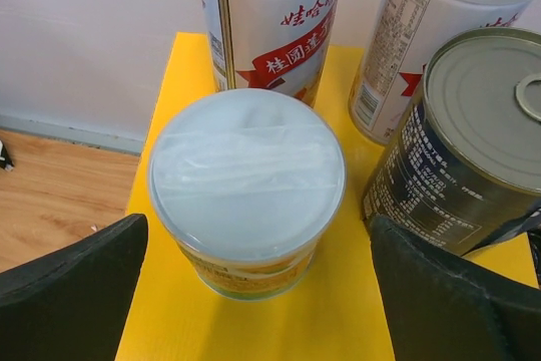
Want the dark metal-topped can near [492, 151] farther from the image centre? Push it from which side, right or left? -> left
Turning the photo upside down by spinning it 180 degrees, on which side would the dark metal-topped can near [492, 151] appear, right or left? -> left
